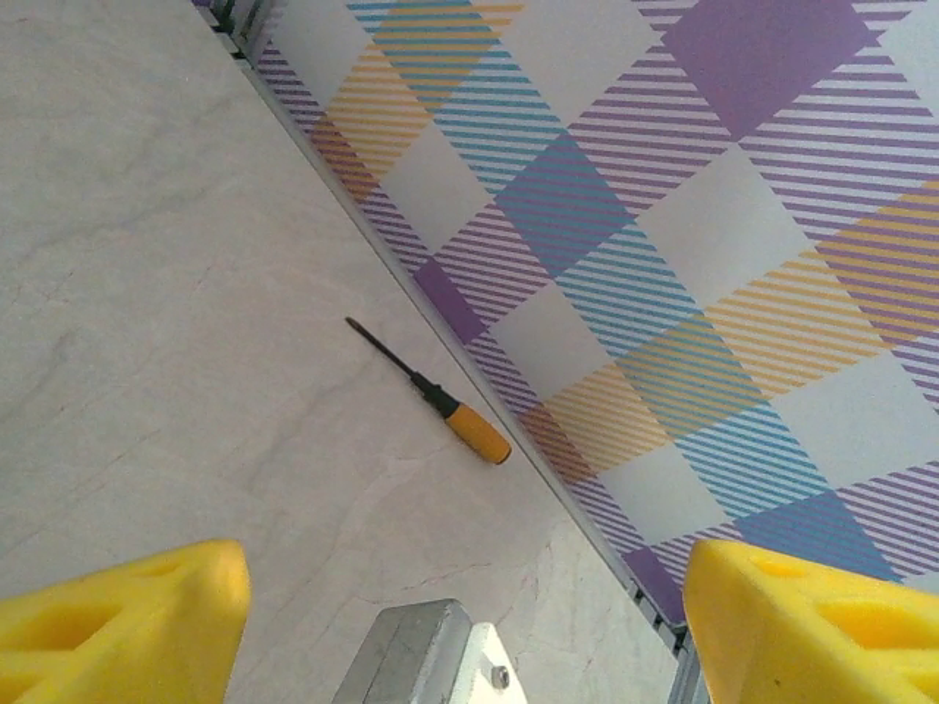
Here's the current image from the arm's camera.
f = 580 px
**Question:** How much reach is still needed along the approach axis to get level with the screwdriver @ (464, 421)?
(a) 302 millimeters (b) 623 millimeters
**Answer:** (a)

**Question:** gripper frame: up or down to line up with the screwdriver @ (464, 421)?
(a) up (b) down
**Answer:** (b)

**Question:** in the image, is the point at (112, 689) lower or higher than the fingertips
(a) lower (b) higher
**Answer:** (a)

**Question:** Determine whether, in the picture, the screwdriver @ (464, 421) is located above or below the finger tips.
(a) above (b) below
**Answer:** (a)

